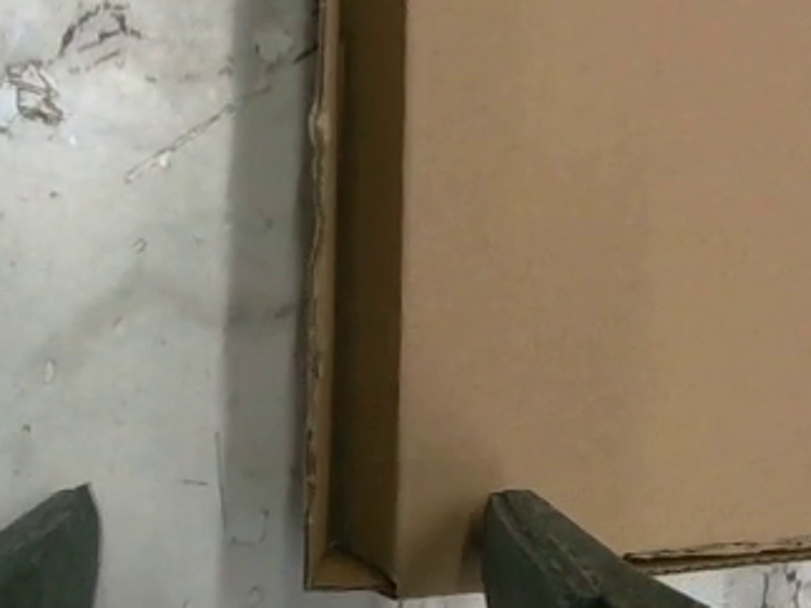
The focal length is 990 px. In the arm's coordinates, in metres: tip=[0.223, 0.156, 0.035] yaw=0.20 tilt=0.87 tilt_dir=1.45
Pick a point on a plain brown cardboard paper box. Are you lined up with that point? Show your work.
Plain brown cardboard paper box: at (671, 116)
Going straight down, the gripper lands at: (241, 482)
Gap right in the picture ≈ 0.062 m
Gap up in the picture ≈ 0.061 m
Picture right, in the arm's axes = (cos(yaw), sin(yaw)) = (cos(0.20), sin(0.20)) = (0.980, 0.199)
Picture up, in the arm's axes = (-sin(yaw), cos(yaw)) = (-0.199, 0.980)
Move = gap right * picture right + gap up * picture up = 0.062 * (0.980, 0.199) + 0.061 * (-0.199, 0.980) = (0.049, 0.072) m
Goal = tip + move = (0.223, 0.156) + (0.049, 0.072) = (0.272, 0.228) m
Distance to move = sqrt(0.049^2 + 0.072^2) = 0.087 m
Lined up (within 0.02 m)? 0.087 >= 0.02, so no
